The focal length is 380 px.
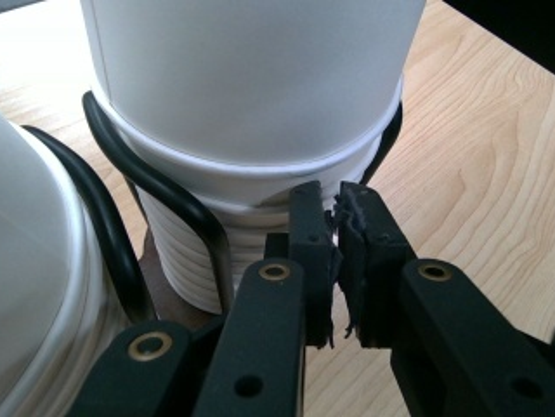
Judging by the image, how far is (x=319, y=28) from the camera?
7.3 centimetres

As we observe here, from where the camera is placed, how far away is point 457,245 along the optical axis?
253mm

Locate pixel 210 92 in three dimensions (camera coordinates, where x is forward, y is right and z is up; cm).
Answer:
(8.1, -1.4, 2.5)

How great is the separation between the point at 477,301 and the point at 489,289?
0.692ft

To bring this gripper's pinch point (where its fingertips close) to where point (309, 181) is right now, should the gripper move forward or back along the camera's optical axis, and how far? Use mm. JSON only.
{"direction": "back", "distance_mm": 18}

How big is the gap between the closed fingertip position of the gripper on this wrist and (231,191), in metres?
0.031

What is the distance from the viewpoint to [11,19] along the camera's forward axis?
309 millimetres

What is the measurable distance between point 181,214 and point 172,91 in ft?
0.110

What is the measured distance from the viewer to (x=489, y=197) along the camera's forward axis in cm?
27.8

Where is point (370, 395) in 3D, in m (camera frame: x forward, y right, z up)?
(0.199, 0.050, -0.100)

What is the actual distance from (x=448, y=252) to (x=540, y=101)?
0.213 m

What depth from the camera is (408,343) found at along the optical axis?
0.076 meters

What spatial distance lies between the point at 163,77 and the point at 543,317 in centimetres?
26.7

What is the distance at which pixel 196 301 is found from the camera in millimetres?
191

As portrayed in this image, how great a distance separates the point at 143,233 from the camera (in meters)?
0.226

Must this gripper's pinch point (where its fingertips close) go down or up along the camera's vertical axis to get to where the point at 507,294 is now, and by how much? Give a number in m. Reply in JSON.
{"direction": "down", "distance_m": 0.049}

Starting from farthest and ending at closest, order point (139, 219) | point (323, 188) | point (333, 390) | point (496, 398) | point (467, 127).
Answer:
point (467, 127) → point (139, 219) → point (333, 390) → point (323, 188) → point (496, 398)

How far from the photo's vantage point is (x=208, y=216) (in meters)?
0.105

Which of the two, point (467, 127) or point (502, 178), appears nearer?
point (502, 178)

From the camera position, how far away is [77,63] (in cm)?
29.3

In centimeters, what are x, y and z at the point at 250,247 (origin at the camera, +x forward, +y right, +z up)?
(12.9, -0.9, -1.3)

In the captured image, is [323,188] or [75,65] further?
[75,65]

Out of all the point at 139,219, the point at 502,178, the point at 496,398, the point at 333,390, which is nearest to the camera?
the point at 496,398

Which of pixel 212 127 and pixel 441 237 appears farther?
pixel 441 237

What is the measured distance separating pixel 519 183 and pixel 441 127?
7.5 centimetres

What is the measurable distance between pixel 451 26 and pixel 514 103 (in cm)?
11.5

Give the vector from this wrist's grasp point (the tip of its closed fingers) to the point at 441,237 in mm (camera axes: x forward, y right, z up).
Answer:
(142, 99, -12)
